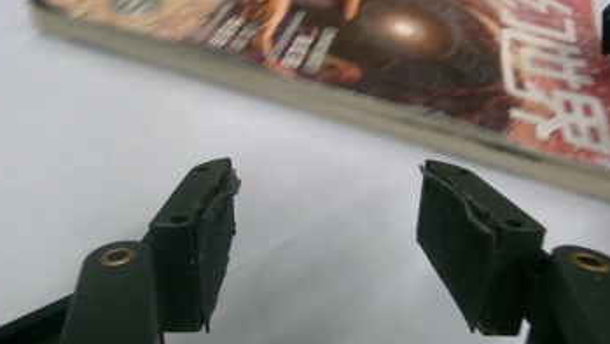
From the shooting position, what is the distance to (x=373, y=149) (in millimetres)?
153

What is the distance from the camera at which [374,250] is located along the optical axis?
12.9 centimetres

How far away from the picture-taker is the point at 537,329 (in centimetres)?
6.7

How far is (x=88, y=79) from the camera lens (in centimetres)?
15.5

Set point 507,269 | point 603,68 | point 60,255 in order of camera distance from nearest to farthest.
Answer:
point 507,269
point 60,255
point 603,68

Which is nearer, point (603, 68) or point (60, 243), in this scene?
point (60, 243)

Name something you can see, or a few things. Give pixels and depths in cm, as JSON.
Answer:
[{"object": "book", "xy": [357, 44], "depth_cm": 17.4}]

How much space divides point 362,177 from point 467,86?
66 millimetres

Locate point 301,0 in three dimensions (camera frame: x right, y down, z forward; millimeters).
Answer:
(-2, -86, 190)

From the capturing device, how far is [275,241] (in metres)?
0.126

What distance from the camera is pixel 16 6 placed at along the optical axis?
17.5cm

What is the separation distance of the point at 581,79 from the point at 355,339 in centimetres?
16.1

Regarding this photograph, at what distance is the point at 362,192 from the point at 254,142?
46mm

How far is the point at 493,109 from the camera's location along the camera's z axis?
6.31 inches

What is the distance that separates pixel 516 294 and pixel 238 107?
0.391 ft

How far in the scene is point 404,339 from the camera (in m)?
0.114

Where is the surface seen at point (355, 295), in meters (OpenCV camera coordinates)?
(0.016, 0.039, 0.120)

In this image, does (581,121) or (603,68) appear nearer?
(581,121)
